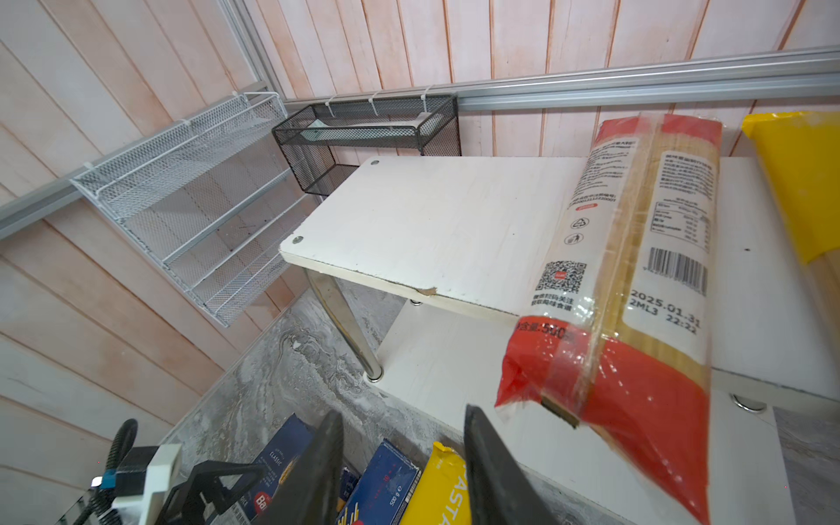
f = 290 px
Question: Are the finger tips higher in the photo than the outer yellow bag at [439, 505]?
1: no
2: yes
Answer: 2

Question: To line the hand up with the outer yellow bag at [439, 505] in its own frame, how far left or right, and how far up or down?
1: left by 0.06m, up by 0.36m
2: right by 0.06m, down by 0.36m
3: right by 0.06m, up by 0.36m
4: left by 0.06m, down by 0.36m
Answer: 2

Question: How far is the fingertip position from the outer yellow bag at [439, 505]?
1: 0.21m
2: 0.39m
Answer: 2

